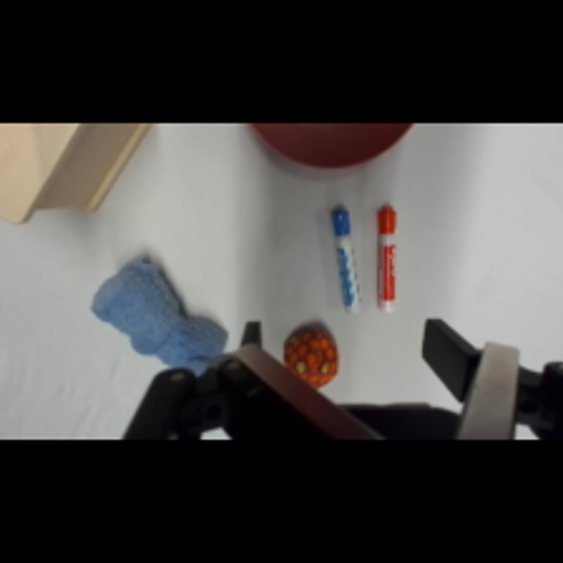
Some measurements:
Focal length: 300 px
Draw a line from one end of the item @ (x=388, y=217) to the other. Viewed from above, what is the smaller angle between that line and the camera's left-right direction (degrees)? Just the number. 85
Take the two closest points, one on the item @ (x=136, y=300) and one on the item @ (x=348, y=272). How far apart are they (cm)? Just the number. 14.5
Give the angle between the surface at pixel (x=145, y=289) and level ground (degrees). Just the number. 61
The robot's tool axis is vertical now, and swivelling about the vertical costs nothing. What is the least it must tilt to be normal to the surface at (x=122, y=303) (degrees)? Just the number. 21
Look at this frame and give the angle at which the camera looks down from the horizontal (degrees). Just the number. 75
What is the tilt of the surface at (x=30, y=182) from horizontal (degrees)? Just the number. 1
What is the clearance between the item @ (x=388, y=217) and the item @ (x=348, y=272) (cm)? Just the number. 2.6
